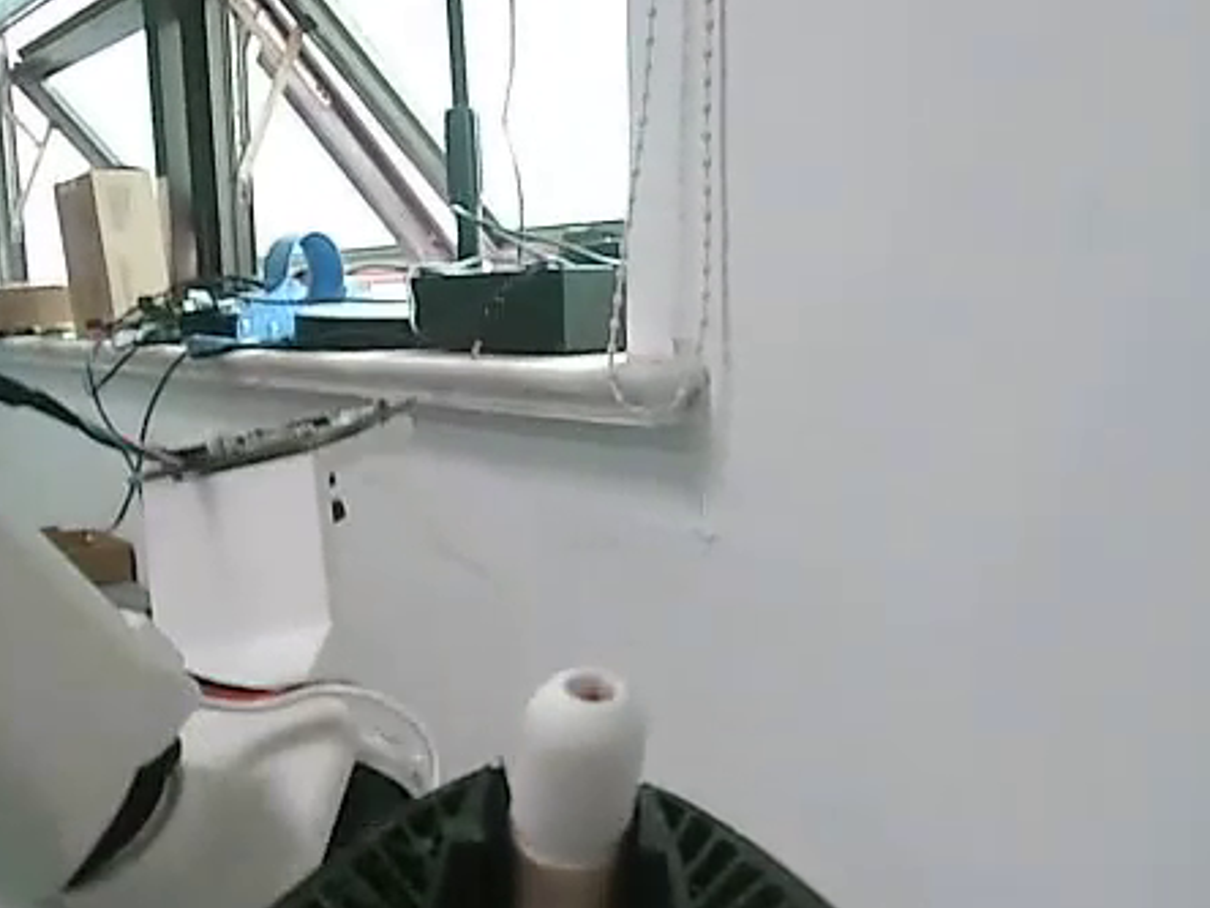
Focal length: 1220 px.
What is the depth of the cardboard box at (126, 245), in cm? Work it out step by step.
Real span ≈ 12.4 cm
Endpoints: (63, 254), (168, 240)
Apparent span = sqrt((168 - 63)^2 + (254 - 240)^2) = 106 px
Distance from the camera = focal length * real span / apparent span = 1220 * 12.4 / 106 = 142.7 cm
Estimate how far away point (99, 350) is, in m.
1.28
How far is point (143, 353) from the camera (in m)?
1.16
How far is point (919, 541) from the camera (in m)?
0.53
